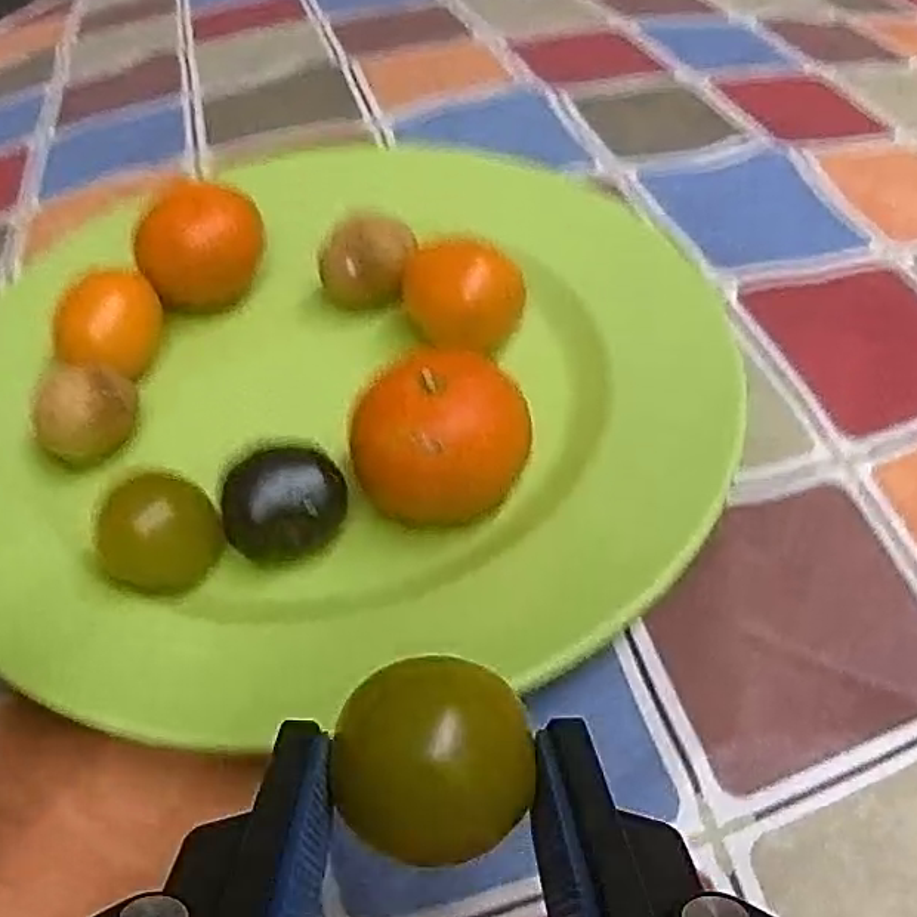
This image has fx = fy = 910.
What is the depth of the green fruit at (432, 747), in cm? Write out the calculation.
Actual size ≈ 2.8 cm
Edge pixels: (432, 657), (432, 867)
Size in the image = 867 - 657 = 210 px
Distance from the camera = focal length * actual size / size in the image = 910 * 2.8 / 210 = 12.1 cm
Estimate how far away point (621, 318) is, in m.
0.238
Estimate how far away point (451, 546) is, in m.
0.201
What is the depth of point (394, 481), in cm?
19.4
